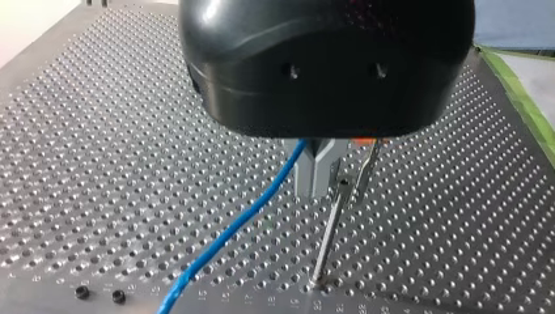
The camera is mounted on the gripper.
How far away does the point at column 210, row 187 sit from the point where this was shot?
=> approximately 441 millimeters
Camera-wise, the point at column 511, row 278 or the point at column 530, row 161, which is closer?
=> the point at column 511, row 278
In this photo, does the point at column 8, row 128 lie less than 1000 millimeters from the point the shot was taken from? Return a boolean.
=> true
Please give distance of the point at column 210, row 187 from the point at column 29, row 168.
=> approximately 196 millimeters
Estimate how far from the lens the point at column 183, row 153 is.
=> approximately 480 millimeters
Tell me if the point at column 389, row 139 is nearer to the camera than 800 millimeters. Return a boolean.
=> true
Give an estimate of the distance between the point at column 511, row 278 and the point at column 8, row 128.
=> approximately 583 millimeters
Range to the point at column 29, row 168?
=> approximately 433 millimeters
